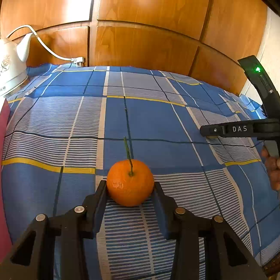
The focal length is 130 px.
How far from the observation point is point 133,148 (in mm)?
162

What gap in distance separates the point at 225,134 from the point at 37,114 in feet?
0.909

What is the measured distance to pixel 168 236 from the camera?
58 mm

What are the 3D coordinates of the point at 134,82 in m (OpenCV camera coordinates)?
(-0.012, -0.144, 0.305)

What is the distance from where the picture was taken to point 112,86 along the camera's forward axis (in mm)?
267

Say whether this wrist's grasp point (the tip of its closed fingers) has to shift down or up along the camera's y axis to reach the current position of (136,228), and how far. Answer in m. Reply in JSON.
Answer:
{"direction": "down", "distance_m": 0.030}

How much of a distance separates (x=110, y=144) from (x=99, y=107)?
0.271 feet

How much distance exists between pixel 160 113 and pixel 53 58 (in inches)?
16.41

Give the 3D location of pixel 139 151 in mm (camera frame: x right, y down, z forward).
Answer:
(-1, 14, 160)

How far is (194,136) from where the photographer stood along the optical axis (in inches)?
8.21

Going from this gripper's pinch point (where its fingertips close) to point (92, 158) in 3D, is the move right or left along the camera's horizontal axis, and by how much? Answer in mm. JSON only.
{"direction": "left", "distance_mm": 42}

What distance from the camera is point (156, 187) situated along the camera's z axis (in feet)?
0.336

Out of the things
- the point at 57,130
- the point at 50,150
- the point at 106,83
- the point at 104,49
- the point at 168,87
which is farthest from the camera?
the point at 104,49

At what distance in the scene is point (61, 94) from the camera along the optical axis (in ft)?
0.703

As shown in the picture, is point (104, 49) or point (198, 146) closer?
point (198, 146)

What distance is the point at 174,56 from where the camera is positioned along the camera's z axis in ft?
1.348

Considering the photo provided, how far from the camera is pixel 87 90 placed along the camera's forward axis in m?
0.237

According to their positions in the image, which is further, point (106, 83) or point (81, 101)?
point (106, 83)

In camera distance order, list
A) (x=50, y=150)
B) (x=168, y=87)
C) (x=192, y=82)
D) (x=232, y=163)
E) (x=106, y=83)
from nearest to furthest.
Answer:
(x=50, y=150), (x=232, y=163), (x=106, y=83), (x=168, y=87), (x=192, y=82)

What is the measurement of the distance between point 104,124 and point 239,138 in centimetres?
29.1

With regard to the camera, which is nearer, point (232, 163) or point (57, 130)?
point (57, 130)

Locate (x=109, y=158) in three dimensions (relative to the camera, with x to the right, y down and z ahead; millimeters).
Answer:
(-34, 20, 144)

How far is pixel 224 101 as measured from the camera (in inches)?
13.11

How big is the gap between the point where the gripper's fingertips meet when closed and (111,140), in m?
0.061

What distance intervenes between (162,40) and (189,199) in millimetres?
473

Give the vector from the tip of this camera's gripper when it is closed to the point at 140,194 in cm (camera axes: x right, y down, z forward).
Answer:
(1.1, -0.3, -3.0)

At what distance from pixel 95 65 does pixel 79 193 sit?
1.425 ft
